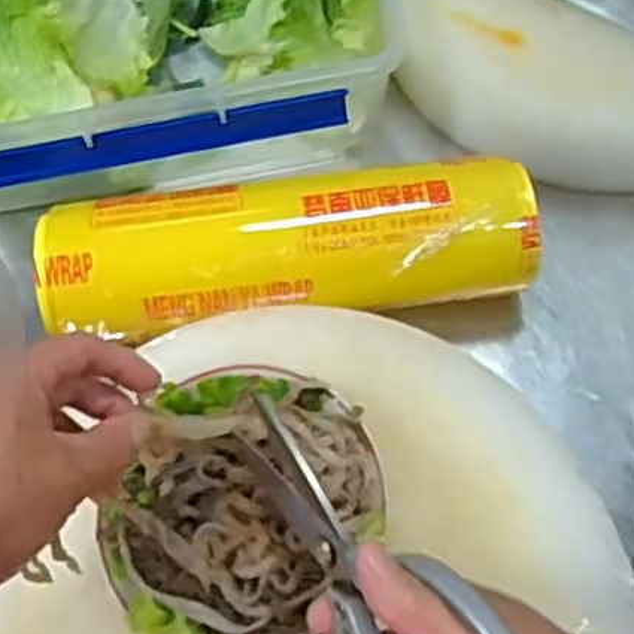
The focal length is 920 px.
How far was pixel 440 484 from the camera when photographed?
0.531m

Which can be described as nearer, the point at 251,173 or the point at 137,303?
the point at 137,303

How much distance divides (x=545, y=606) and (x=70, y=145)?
1.269 ft

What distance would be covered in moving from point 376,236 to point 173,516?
0.198 meters

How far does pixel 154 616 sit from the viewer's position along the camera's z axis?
0.467 m

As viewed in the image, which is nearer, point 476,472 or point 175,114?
point 476,472

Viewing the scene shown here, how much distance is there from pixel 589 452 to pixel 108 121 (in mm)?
369

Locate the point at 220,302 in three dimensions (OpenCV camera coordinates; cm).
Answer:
(-5.9, -1.1, 56.6)

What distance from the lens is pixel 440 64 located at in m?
0.620

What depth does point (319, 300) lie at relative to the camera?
570mm

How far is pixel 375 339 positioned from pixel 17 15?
1.119 ft

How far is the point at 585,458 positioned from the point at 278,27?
0.388m

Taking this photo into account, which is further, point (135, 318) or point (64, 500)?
point (135, 318)

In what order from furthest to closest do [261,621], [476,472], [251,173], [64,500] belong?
[251,173] → [476,472] → [261,621] → [64,500]

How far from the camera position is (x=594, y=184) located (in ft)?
2.109

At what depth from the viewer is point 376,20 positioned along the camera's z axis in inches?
24.38

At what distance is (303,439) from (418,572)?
0.130 meters

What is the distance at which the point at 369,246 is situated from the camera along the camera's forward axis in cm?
56.0

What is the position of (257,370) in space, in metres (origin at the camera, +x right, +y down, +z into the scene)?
(-0.032, 0.027, 0.510)

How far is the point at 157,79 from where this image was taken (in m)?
0.695

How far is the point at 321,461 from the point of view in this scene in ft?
1.571

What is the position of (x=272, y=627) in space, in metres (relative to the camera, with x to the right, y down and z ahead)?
(-0.021, 0.146, 0.466)

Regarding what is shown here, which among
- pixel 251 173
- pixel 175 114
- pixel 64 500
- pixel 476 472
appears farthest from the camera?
pixel 251 173
